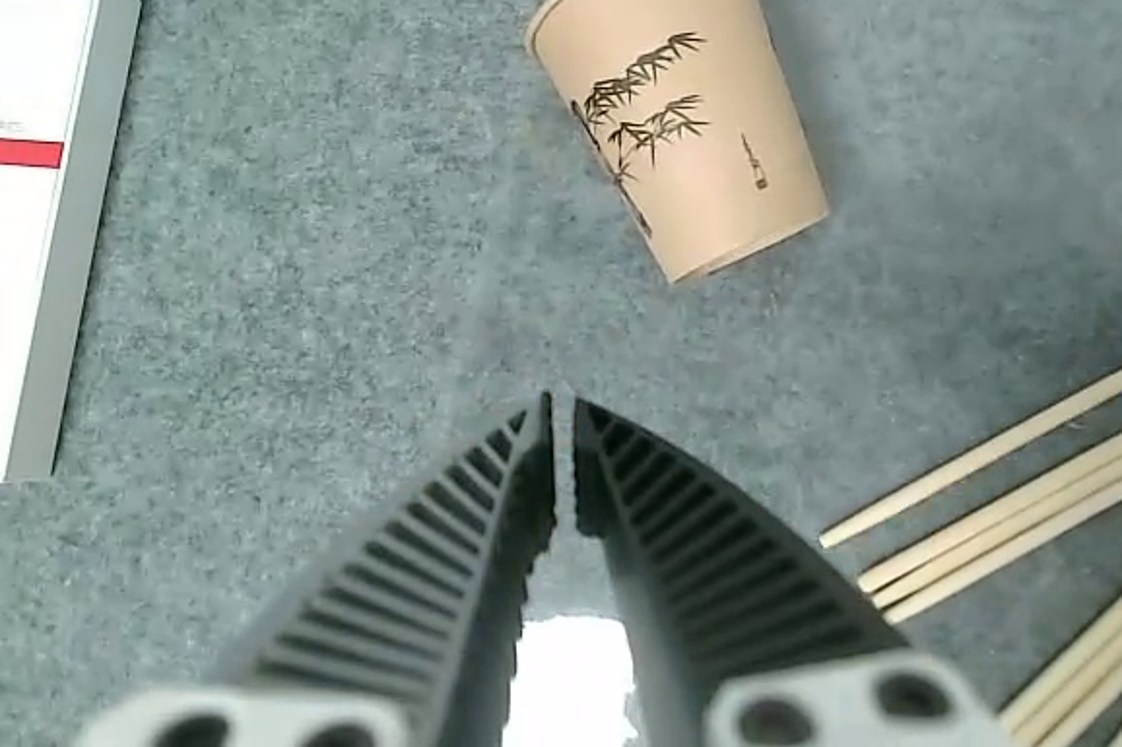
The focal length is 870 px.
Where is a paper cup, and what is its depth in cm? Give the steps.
Pixel: (653, 47)
Edge pixels: (591, 146), (776, 58)
Apparent size = √((776 − 591)² + (146 − 58)²) = 205 px
True size ≈ 5.9 cm
Distance from the camera = focal length × true size ÷ apparent size = 870 × 5.9 ÷ 205 = 25.0 cm
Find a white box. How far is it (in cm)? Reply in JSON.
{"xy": [66, 24], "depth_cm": 32.3}
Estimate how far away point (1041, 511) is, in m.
0.27
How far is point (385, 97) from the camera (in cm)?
32.3
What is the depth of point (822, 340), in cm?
28.5
